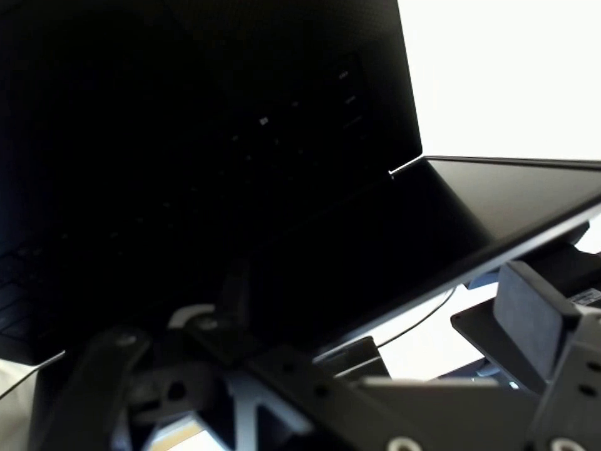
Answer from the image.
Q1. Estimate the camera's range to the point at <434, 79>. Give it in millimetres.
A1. 296 mm

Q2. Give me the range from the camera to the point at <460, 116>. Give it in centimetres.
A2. 33.8 cm

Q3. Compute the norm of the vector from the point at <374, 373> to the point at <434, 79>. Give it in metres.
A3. 0.433 m

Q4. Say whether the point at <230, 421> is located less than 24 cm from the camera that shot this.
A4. Yes

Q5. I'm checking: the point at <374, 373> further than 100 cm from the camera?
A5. No

